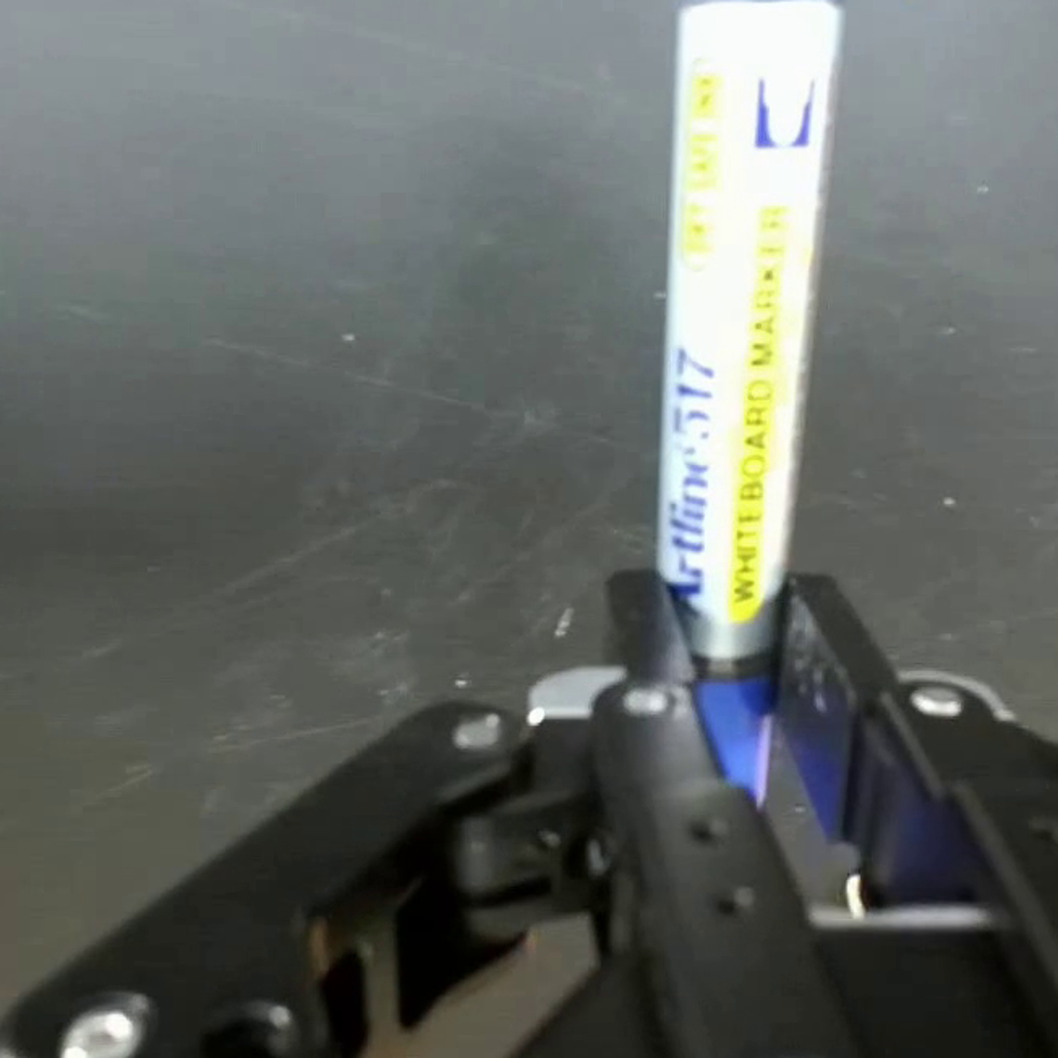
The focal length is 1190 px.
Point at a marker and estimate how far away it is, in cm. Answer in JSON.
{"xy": [759, 20], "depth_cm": 13.4}
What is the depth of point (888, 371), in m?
0.25
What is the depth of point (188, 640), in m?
0.28
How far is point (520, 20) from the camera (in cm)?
22.2
